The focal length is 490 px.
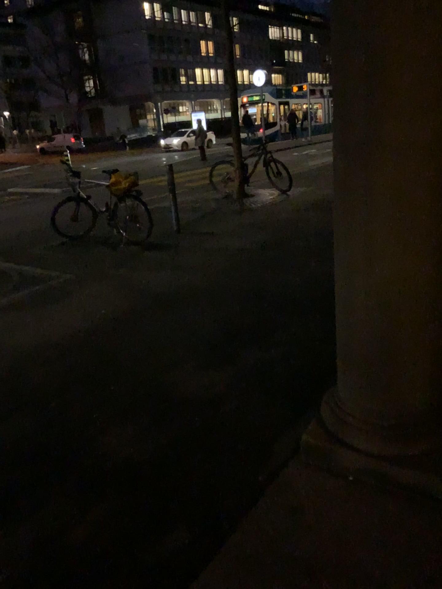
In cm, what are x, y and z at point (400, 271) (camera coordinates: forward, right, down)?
(171, 63, -6)

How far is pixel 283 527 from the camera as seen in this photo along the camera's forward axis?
69.5 inches

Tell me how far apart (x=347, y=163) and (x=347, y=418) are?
1007 millimetres

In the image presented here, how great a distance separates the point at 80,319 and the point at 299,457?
2468mm

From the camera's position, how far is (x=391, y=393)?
1.88 meters

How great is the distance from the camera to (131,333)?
12.0 ft

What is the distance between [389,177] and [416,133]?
0.15 metres

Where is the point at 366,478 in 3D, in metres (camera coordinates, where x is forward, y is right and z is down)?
(1.91, 0.57, 0.74)

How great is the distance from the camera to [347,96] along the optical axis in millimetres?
1604

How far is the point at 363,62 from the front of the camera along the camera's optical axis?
1.53 m

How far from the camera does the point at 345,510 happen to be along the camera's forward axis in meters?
1.80

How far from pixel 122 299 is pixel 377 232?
306 centimetres

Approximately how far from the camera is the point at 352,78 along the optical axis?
157cm

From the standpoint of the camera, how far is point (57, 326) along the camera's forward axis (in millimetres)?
3916

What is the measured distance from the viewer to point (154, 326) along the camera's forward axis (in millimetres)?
3725

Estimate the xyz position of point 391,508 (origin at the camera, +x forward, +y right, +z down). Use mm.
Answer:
(1791, 625, 804)
